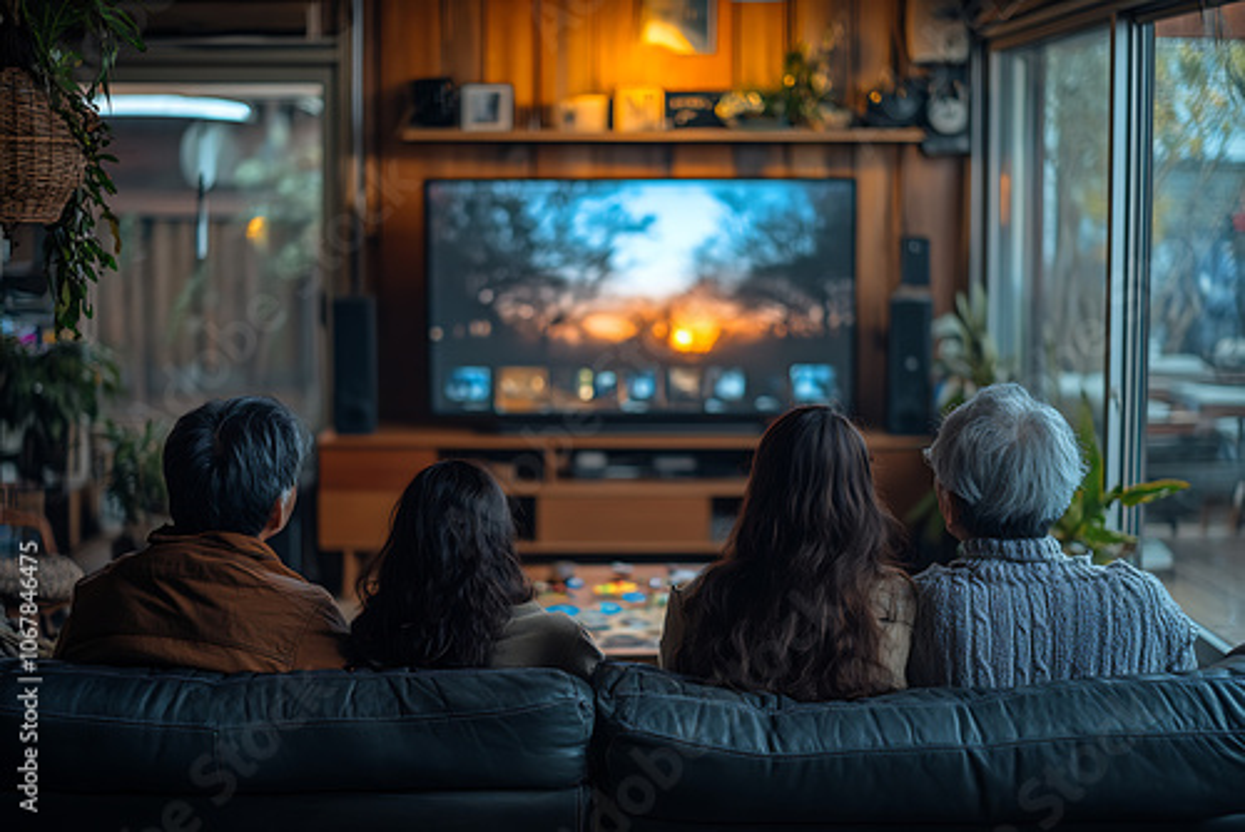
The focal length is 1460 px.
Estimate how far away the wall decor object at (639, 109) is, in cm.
568.8
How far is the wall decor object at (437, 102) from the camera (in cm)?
567.6
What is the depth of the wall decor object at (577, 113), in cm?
569.1
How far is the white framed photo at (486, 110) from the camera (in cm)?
569.9
